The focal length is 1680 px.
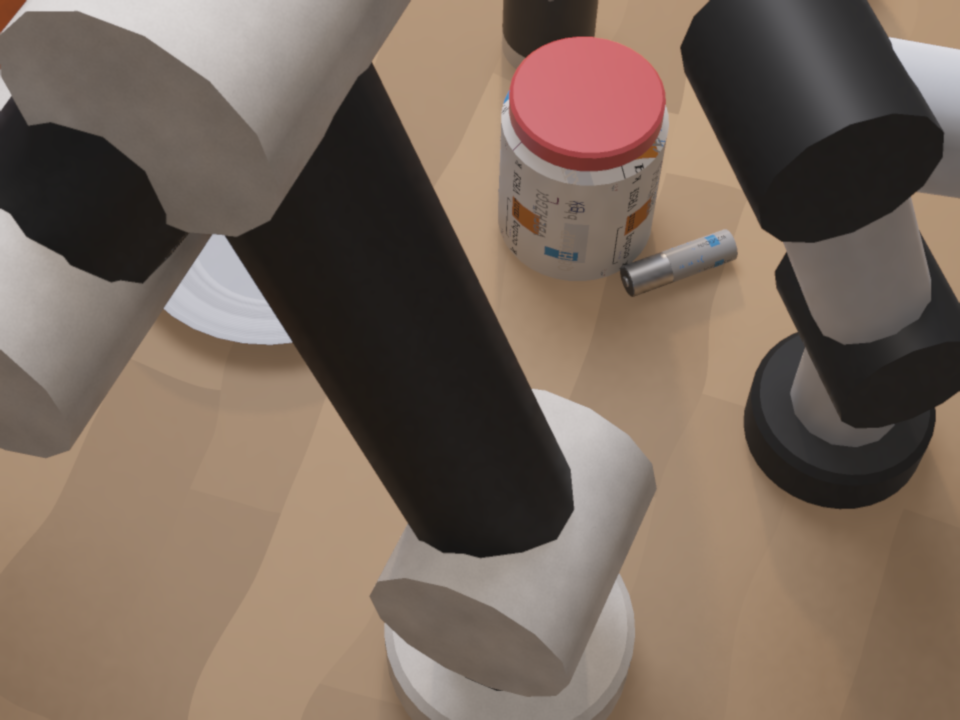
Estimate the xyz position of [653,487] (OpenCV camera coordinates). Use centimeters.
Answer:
(7.6, 5.6, 73.4)

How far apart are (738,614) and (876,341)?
0.167 metres

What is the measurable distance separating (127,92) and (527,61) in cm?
43.4

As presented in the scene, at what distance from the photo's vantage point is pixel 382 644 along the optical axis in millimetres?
832

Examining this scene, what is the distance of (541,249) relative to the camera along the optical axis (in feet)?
3.021

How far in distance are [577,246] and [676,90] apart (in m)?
0.163

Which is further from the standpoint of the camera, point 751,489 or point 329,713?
point 751,489

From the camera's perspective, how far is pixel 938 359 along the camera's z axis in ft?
2.512

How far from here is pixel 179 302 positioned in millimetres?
917

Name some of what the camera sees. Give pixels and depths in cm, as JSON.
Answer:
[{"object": "jar", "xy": [581, 158], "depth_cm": 85.0}]

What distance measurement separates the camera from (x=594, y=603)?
0.697m

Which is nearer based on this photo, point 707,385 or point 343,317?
point 343,317

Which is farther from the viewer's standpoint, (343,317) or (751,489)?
(751,489)

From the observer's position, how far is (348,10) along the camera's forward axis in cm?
48.8

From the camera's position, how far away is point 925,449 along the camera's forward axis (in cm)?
85.7

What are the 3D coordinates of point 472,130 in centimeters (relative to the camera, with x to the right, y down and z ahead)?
(-0.4, -13.7, 100.0)

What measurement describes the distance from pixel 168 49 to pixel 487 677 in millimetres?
368

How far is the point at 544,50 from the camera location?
2.899ft
